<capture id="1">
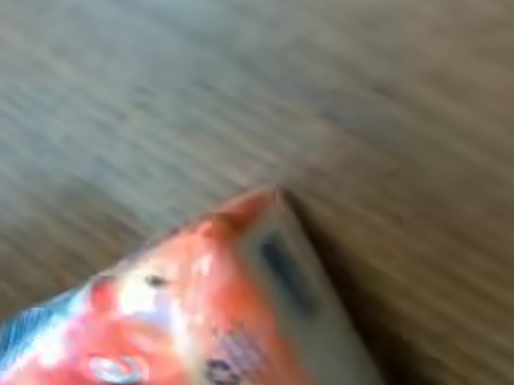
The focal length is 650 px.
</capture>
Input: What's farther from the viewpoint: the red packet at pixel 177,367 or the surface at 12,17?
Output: surface at 12,17
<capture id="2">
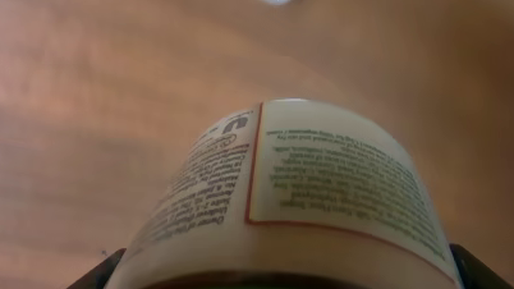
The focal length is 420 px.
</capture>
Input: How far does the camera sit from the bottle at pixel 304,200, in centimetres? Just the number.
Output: 7.1
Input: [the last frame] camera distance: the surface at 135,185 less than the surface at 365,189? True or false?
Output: false
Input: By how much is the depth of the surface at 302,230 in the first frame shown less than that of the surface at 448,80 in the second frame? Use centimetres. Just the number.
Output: 53.7
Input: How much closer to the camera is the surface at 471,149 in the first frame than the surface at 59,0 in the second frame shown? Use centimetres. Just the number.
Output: 32.0
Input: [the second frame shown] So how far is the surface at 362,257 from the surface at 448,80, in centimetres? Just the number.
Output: 65.5
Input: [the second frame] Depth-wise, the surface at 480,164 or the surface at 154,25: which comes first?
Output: surface at 154,25
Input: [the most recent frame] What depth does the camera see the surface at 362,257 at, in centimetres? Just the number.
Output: 6.3
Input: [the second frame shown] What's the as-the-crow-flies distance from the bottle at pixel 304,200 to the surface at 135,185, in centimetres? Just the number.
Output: 40.9
